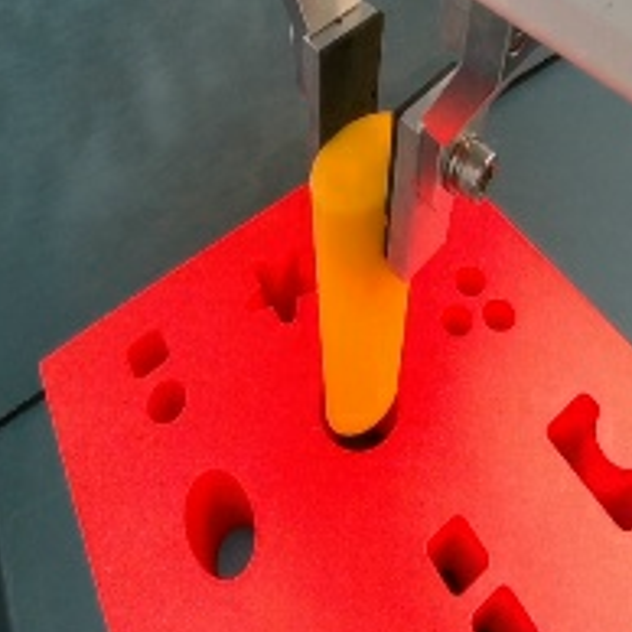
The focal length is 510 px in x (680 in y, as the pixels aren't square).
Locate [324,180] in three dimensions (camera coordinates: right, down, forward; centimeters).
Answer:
(0.2, -2.7, 13.4)

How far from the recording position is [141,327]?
25.9 centimetres

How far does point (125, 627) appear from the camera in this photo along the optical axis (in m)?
0.193

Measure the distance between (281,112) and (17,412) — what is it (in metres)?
0.209

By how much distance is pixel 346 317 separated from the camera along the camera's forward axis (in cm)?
16.0

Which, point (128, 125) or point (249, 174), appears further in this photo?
point (249, 174)

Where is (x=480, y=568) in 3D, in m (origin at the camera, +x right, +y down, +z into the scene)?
(0.066, 0.075, 0.199)

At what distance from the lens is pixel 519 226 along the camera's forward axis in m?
0.330

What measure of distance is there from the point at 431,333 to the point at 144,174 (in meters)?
0.188

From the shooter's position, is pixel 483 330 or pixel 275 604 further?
pixel 483 330

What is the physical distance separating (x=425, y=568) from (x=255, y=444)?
8.0 centimetres

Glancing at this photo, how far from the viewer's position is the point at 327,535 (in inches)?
7.87

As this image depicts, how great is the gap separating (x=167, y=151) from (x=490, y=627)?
26.1 cm

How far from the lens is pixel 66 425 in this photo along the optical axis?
23.7 centimetres

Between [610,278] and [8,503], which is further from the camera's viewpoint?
[610,278]

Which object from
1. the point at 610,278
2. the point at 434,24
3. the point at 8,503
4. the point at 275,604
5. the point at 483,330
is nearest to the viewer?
the point at 275,604

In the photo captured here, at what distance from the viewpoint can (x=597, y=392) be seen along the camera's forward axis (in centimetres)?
21.4

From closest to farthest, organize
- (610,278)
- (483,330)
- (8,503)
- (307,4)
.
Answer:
(307,4), (483,330), (8,503), (610,278)

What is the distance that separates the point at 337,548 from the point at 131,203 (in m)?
0.203

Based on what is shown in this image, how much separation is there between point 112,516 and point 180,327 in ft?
0.242

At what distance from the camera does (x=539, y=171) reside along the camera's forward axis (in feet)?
1.155

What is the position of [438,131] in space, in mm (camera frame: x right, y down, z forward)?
(25, -29, 105)

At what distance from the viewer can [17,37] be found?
287 millimetres
